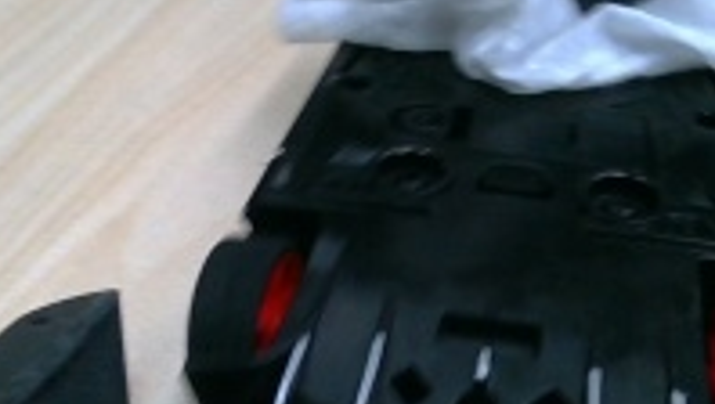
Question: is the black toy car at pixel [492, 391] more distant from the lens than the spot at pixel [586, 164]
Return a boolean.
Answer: False

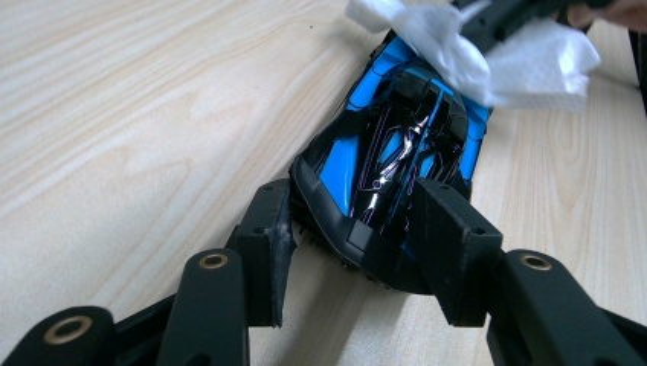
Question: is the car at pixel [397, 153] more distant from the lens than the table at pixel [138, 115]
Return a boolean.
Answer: False

